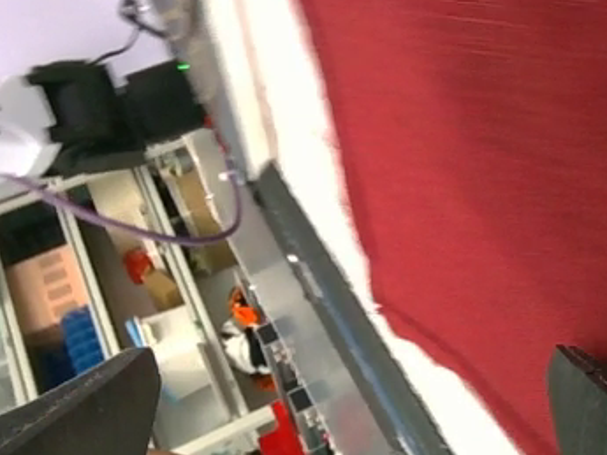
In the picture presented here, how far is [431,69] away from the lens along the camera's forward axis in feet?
0.582

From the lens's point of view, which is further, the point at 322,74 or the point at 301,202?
the point at 301,202

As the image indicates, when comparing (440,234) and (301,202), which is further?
(301,202)

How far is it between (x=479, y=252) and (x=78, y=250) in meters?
2.678

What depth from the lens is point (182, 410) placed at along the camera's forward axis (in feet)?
7.844

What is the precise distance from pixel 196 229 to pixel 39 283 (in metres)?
0.615

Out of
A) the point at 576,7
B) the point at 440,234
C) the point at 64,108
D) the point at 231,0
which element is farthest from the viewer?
the point at 64,108

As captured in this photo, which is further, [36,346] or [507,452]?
[36,346]

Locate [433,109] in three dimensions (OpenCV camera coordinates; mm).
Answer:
(35, -32, 186)

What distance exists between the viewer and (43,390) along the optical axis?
2.494 metres

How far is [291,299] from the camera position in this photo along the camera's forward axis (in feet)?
2.271

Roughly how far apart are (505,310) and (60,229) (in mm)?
2912

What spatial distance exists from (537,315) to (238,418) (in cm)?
214.9

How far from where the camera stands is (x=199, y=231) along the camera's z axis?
2.809 metres

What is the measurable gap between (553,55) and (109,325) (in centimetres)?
251.3

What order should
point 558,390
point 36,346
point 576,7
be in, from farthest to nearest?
point 36,346 > point 558,390 > point 576,7

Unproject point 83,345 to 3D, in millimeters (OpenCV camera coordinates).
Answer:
(-774, 421, 2517)

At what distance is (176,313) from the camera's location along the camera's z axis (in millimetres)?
2459

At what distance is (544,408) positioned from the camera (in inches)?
7.51

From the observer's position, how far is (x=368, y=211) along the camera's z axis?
0.273 meters

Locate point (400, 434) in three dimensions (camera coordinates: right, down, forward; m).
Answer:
(0.061, 0.132, 0.428)

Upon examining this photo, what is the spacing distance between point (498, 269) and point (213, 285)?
2551 mm

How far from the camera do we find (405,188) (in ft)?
0.752
